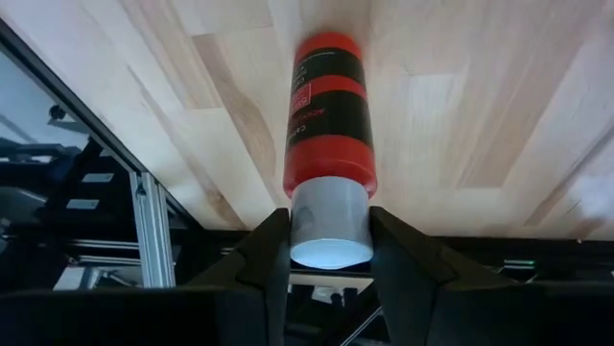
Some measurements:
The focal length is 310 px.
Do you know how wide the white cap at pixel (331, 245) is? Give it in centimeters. The white cap at pixel (331, 245): about 2.3 cm.
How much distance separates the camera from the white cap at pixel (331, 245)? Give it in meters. Estimated at 0.090 m.
